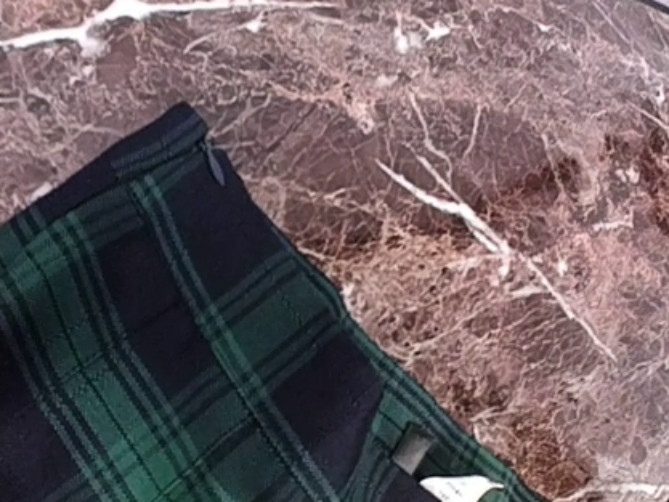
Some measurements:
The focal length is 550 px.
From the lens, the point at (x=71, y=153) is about 19 cm away.
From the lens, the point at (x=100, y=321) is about 16 cm away.
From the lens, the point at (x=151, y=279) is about 17 cm away.
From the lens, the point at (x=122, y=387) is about 17 cm away.
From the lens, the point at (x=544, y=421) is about 24 cm away.
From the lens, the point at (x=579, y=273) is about 28 cm away.
